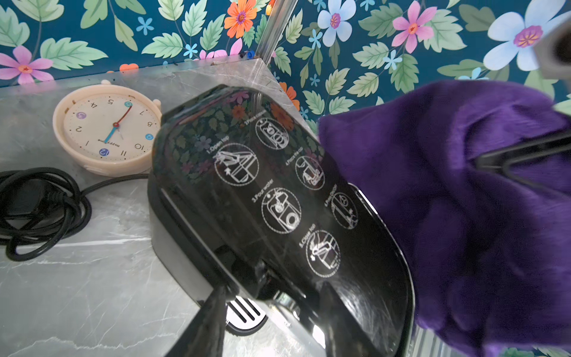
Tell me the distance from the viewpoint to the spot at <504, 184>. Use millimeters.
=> Its depth is about 92 millimeters.
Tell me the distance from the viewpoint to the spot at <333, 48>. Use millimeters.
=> Its depth is about 459 millimeters.
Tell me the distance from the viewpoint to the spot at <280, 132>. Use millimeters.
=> Its depth is about 132 millimeters.
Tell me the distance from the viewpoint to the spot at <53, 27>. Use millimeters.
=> Its depth is about 269 millimeters.
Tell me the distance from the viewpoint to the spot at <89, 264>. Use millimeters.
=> Its depth is about 240 millimeters.
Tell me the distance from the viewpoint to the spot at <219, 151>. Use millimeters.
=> Its depth is about 111 millimeters.
